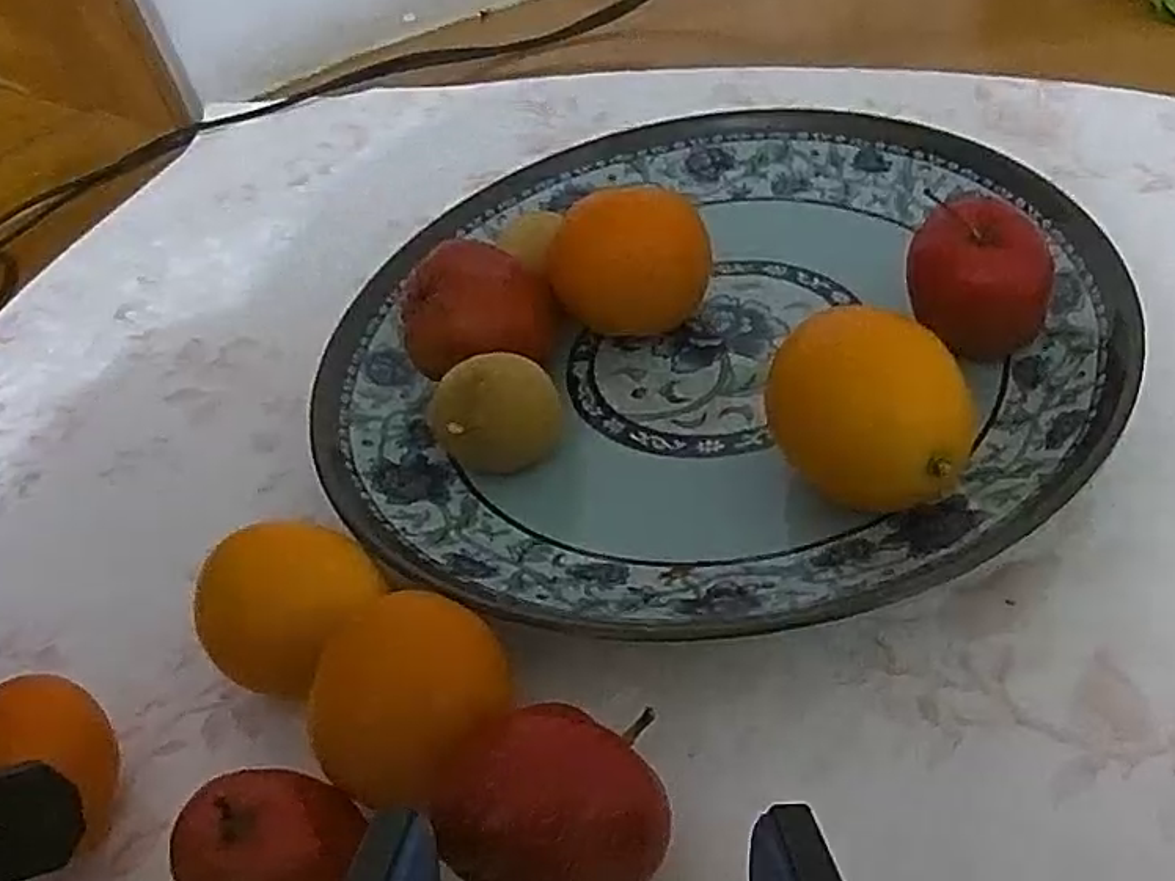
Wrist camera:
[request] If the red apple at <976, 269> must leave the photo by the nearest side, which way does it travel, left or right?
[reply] Right
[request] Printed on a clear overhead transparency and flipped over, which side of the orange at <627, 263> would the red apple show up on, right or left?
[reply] Left
